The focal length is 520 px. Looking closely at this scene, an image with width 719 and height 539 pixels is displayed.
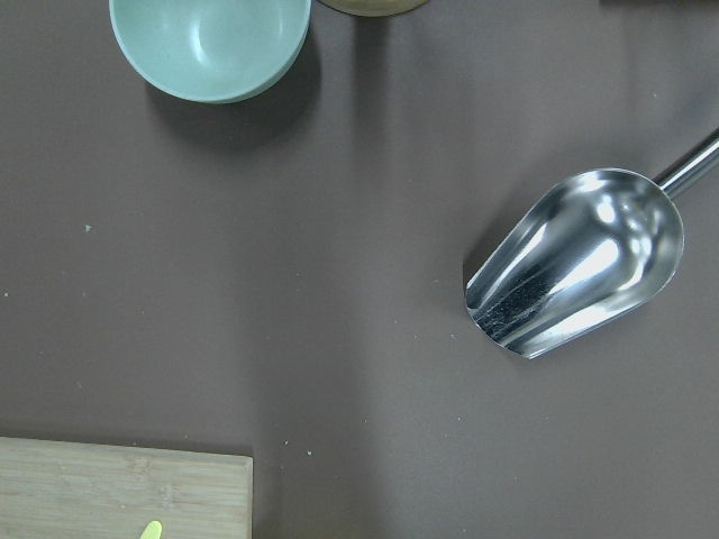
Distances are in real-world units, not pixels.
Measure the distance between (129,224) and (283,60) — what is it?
17.5 centimetres

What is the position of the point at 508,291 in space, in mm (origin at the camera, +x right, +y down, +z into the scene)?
(102, 16, 360)

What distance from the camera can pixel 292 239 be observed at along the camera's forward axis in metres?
0.390

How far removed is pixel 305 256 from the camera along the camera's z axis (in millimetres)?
390

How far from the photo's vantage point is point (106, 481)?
39.5cm

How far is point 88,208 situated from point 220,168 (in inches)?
4.30

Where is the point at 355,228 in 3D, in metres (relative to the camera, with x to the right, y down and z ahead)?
(-0.004, -0.029, 0.386)

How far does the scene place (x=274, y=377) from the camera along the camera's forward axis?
1.297 ft

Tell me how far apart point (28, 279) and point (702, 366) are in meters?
0.511

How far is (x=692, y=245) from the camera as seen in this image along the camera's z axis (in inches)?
14.49

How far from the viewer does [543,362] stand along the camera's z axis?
379 millimetres

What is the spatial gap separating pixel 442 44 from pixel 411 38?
22 mm

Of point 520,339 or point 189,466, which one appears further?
point 189,466

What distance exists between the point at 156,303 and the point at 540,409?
0.300 meters

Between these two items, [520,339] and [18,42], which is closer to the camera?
[520,339]

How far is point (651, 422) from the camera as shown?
37.5 centimetres

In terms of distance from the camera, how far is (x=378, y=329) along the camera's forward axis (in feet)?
1.271

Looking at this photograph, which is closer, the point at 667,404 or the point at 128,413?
the point at 667,404

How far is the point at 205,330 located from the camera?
39.8 centimetres

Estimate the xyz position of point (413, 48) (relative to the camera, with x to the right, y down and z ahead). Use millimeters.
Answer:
(38, -159, 377)

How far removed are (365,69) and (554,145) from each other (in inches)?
5.79
